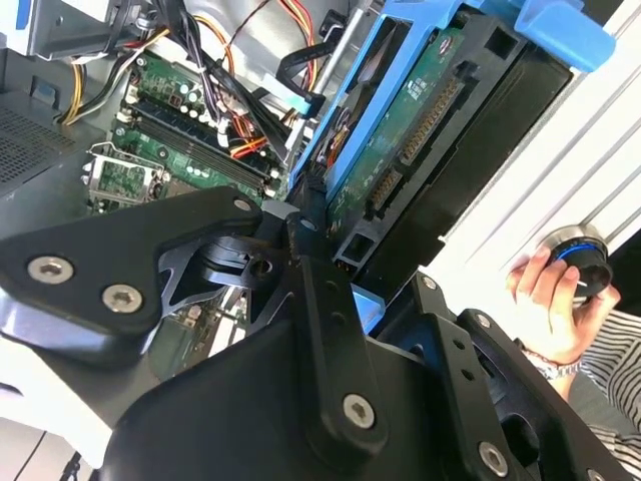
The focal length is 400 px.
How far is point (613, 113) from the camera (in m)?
0.37
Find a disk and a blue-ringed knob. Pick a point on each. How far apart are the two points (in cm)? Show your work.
Disk: at (401, 140), depth ≈ 11.0 cm
Blue-ringed knob: at (580, 256), depth ≈ 41.3 cm
Offset across the image ≈ 25.6 cm
Depth offset = 41.3 − 11.0 = 30.3 cm
Distance = √(offset across the image² + depth offset²) = √(25.6² + 30.3²) = 39.7 cm
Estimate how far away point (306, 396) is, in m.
0.07
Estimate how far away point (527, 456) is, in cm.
8.8
